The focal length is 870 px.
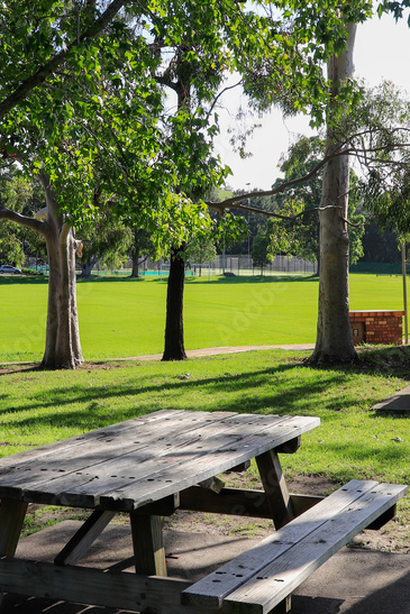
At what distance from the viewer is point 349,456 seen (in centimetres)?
819

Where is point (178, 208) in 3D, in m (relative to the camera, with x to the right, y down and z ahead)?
(-0.29, -1.04, 9.15)

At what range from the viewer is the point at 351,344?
15850 mm

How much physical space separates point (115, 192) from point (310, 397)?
425 cm

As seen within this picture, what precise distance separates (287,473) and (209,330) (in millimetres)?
20746

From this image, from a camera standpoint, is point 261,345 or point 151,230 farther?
point 261,345

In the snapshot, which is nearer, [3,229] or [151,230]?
[151,230]

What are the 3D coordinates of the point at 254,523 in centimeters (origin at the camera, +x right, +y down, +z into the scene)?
(35, 156, 629)

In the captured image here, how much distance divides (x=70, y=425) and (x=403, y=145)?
7725 mm

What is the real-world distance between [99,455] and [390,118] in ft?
37.9

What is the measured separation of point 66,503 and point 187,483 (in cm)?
53

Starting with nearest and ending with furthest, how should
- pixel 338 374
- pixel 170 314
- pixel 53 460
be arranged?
pixel 53 460 < pixel 338 374 < pixel 170 314

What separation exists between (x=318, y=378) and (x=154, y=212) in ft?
18.9

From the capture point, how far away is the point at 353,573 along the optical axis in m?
5.00

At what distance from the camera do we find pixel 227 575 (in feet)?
11.1

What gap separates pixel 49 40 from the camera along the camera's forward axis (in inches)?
302

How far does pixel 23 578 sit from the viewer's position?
368 cm

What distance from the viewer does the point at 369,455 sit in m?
8.24

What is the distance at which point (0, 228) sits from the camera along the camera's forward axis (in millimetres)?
21407

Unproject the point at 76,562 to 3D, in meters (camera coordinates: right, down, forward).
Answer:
(-0.76, 1.51, 5.09)

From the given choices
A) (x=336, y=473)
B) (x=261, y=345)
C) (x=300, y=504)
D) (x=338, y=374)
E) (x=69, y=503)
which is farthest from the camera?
(x=261, y=345)

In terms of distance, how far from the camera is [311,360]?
1603 cm

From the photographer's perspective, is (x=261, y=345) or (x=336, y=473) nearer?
(x=336, y=473)
